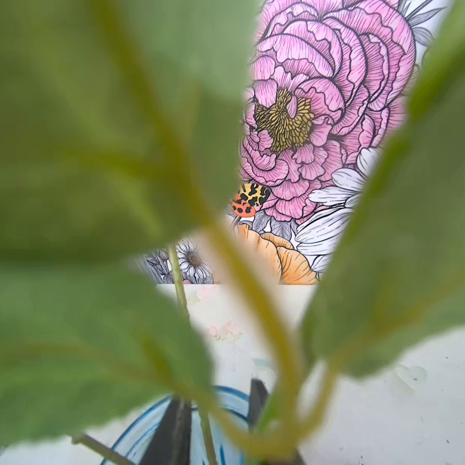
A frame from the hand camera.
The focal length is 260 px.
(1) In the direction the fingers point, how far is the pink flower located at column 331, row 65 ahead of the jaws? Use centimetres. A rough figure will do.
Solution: 38
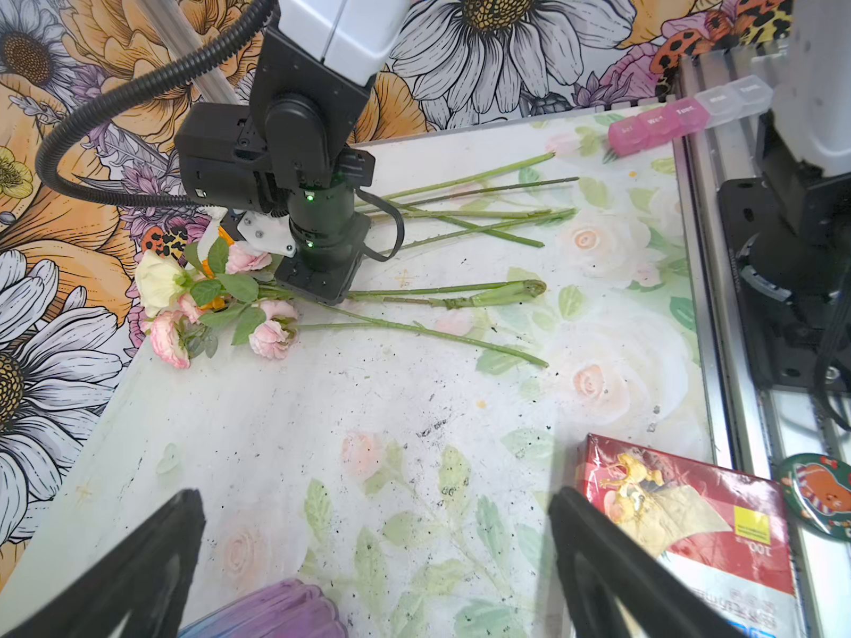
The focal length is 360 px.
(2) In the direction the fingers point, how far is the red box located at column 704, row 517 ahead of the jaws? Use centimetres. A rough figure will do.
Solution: 8
